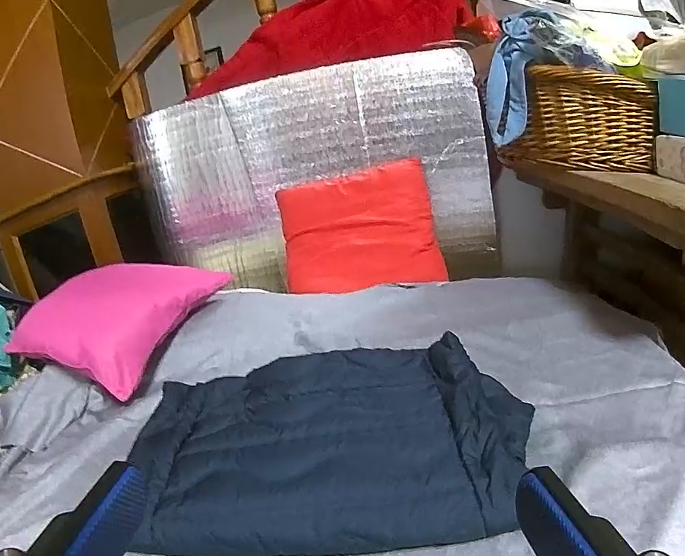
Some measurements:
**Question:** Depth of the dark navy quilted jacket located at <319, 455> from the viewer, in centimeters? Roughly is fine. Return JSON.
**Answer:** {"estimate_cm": 44}

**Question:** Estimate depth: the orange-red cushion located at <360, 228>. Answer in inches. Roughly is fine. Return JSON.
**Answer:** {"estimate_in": 45}

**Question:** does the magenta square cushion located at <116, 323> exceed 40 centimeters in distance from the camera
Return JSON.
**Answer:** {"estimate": true}

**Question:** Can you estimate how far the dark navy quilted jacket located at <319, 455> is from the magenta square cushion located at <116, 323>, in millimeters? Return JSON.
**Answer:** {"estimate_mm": 534}

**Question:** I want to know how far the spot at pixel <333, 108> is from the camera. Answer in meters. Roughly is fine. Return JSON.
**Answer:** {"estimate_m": 1.17}

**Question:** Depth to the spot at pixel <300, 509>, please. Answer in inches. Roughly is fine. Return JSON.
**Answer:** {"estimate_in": 15}

